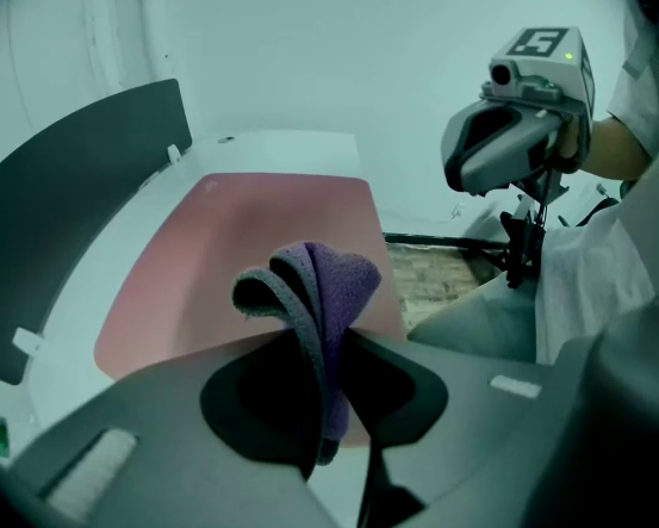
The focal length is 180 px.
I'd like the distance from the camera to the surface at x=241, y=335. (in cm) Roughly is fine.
I'd estimate 18 centimetres.
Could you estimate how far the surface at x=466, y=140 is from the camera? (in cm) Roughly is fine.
Roughly 10 centimetres from the viewpoint.
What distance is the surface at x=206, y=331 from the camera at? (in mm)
Depth: 173 millimetres.
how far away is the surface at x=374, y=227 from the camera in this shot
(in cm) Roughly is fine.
The surface at x=374, y=227 sits about 30 centimetres away.
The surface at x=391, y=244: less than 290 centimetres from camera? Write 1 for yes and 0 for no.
1
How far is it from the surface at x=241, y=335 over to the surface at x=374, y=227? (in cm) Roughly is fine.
approx 25 centimetres
